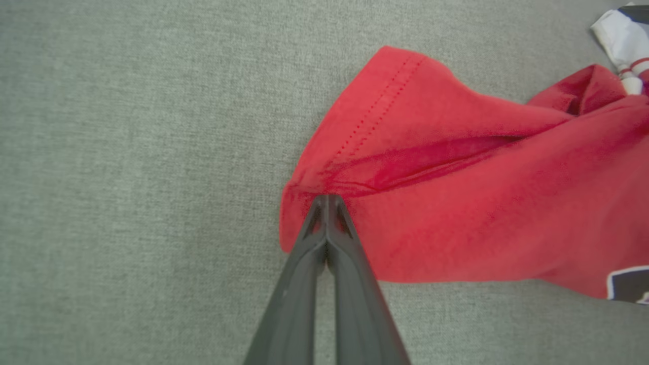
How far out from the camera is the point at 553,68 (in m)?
0.145

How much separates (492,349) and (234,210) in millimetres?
132

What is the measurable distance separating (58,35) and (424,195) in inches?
6.89

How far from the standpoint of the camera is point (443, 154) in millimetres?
108

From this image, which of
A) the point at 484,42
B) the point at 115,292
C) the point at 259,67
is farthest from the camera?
the point at 484,42

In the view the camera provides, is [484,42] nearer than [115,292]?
No

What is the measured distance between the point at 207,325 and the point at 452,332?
103 mm

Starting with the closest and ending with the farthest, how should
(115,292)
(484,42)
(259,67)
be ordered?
(115,292) < (259,67) < (484,42)

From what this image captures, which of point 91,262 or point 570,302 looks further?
point 570,302

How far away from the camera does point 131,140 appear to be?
9.6 cm

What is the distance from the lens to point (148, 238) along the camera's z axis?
0.299 ft

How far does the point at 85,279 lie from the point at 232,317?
5.5cm

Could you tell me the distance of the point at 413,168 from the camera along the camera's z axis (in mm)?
107

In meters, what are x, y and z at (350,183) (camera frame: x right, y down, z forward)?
(0.012, 0.004, 0.103)

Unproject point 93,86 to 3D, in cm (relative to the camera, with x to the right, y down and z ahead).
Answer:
(-9.5, -3.6, 9.8)

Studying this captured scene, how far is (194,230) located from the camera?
0.094 metres

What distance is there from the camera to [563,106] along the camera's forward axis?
0.411 feet

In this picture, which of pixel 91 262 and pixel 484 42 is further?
pixel 484 42

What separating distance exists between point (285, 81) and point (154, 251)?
0.287 ft

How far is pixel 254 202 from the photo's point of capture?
0.099 m

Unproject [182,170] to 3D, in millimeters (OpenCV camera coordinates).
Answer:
(-55, -1, 97)

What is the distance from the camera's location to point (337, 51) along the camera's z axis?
119 mm

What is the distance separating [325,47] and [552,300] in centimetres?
17.0
